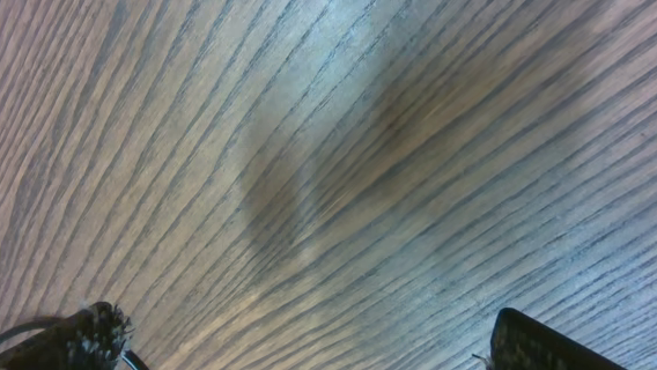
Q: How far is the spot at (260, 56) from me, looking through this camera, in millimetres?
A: 141 millimetres.
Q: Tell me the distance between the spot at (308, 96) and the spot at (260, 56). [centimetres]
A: 2.4 centimetres.
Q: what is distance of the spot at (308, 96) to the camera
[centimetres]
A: 14.3 centimetres.
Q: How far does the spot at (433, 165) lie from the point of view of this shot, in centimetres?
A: 14.2 centimetres.
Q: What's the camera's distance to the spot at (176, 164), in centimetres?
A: 16.3 centimetres.
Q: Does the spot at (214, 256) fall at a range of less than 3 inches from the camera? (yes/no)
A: No.
